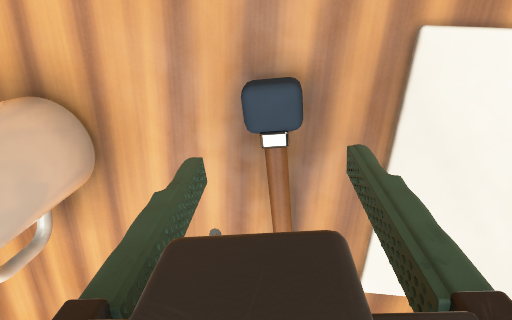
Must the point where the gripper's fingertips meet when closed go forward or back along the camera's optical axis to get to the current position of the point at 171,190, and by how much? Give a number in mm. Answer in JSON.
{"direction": "back", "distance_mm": 35}

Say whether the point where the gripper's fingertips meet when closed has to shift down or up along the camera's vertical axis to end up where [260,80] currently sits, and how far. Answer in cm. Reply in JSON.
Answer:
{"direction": "up", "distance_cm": 5.5}

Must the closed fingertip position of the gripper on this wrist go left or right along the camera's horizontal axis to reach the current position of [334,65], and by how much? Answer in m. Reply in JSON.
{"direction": "right", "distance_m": 0.043}

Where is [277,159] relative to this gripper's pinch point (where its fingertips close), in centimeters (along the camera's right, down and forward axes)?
(0.5, -0.3, 3.8)

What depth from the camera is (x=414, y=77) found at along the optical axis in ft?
0.623

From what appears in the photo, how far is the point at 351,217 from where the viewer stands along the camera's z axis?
0.800ft

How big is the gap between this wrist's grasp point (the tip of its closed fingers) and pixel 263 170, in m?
0.066

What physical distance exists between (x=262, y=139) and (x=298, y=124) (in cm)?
2.6

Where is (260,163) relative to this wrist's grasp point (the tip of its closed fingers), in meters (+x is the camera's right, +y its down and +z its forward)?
(-0.007, 0.000, 0.064)

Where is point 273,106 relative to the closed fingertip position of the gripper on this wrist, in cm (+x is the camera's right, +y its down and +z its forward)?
(0.1, -3.6, 1.7)

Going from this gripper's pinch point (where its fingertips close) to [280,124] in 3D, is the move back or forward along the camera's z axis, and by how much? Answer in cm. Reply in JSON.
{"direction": "forward", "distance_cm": 2.3}

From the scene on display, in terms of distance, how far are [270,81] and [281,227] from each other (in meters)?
0.115

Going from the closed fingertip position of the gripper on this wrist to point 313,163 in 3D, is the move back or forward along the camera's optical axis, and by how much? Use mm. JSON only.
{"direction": "forward", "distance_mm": 60}

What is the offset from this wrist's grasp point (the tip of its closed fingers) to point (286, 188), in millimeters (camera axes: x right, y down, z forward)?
(12, 19, 51)

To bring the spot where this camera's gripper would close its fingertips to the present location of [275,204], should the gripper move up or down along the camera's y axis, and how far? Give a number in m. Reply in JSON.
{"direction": "down", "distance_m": 0.032}

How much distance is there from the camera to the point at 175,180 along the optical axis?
14.4 centimetres

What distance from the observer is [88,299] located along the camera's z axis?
0.258 ft

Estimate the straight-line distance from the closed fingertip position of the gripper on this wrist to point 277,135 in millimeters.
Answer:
33

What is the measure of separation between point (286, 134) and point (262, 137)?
0.053 feet

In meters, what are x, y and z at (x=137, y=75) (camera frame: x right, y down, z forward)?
(-0.086, -0.062, 0.214)
